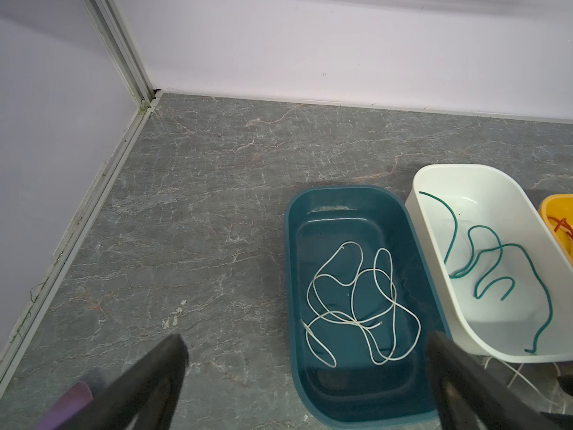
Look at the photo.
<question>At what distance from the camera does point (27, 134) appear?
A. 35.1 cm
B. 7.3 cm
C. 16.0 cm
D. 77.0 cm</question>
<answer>A</answer>
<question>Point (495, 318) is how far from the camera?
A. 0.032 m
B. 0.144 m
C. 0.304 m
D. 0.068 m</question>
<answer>C</answer>
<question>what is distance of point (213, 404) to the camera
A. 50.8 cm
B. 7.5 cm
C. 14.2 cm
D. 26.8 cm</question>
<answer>D</answer>
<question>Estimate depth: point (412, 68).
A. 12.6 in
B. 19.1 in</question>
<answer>B</answer>
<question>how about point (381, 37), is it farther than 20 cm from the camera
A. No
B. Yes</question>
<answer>B</answer>
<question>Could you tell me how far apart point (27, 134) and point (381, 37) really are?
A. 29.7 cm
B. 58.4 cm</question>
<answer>B</answer>
